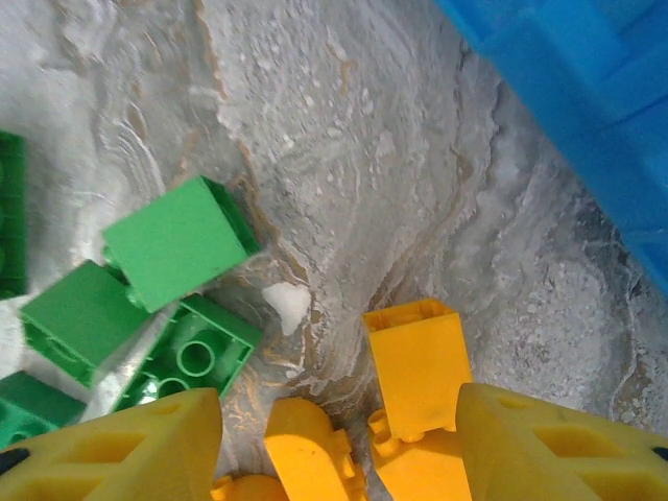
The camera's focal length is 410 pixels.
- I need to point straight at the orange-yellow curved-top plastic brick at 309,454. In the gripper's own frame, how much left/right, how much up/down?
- 1.0 cm to the left, 5.1 cm down
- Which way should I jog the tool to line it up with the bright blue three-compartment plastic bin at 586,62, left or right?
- right
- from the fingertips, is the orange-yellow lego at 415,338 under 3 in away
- yes
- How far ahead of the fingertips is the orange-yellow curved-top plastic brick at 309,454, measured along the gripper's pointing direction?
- 2.7 cm
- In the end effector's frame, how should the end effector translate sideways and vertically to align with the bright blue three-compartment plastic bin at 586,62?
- 6.7 cm to the right, 7.2 cm up
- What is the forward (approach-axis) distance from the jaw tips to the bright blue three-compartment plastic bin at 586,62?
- 5.1 cm
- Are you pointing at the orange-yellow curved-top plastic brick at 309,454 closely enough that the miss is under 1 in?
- no
